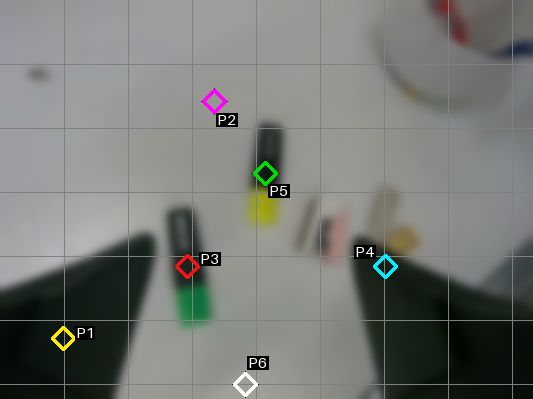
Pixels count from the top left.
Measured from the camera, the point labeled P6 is 29.0 centimeters away.
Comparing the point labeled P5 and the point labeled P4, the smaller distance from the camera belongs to the point labeled P4.
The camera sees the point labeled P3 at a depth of 29.0 centimeters.
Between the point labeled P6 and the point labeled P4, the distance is 23.8 centimeters.
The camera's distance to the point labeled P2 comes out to 34.6 centimeters.
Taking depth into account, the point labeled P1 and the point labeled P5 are 25.4 centimeters apart.
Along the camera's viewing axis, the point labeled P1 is 8.3 centimeters out.
